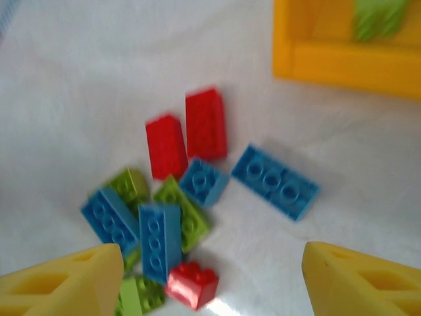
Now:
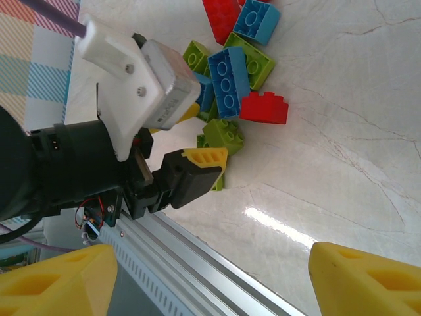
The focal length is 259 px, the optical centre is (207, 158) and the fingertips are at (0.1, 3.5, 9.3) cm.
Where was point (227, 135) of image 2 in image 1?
[146, 302]
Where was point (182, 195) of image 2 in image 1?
out of view
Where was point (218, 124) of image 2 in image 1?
[138, 285]
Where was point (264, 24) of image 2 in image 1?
[212, 193]
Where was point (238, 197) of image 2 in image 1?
out of view
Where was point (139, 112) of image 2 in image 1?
out of view
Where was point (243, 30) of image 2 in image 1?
[188, 189]
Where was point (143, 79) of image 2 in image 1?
out of view
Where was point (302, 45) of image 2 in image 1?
[242, 218]
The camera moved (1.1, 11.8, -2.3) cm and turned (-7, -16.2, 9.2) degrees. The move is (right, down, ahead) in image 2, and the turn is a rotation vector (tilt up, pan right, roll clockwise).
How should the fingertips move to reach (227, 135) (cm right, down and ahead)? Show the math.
Match in image 1: (146, 302)
Lens distortion: small
With the camera's turn undone = (146, 302) rotated by (7, 16.2, -9.2) degrees = (241, 263)
Parallax in y = 263 - 135 = 128 px
Pixels from centre = 263 - 158 = 105 px
Depth = (focal length * move down - pixels from centre * move ahead) / parallax = (259 * 11.8 - 105 * (-2.3)) / 128 = (3056.2 - (-241.5)) / 128 = 3297.7 / 128 = 25.8 cm
Right of the camera = (x - centre x) * depth / focal length = (227 - 207) * 25.8 / 259 = 2.0 cm
Down from the camera = (y - centre y) * depth / focal length = (135 - 158) * 25.8 / 259 = -2.3 cm
From the fingertips = (right, down, depth) - fingertips = (2.0, -2.3, 25.8) - (0.1, 3.5, 9.3) = (1.9, -5.8, 16.5) cm
Between the fingers? no
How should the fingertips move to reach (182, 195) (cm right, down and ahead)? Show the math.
Match in image 1: out of view, so can't triangulate
Depth by eye ~ 21.3 cm
Right of the camera = (x - centre x) * depth / focal length = (182 - 207) * 21.3 / 259 = -2.1 cm
Down from the camera = (y - centre y) * depth / focal length = (195 - 158) * 21.3 / 259 = 3.0 cm
From the fingertips = (right, down, depth) - fingertips = (-2.1, 3.0, 21.3) - (0.1, 3.5, 9.3) = (-2.2, -0.5, 12.0) cm
Between the fingers? no
